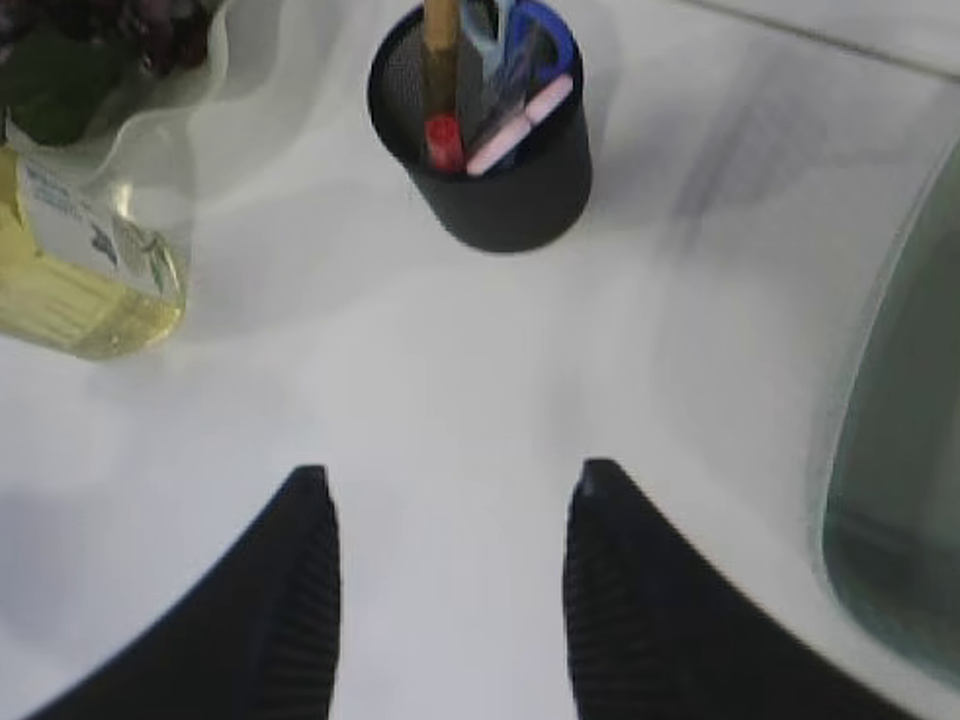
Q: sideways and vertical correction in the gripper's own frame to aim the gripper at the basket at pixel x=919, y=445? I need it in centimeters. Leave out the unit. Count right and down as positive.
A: [19.2, 14.3]
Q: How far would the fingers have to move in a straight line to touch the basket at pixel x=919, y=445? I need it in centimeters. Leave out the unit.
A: 32.5
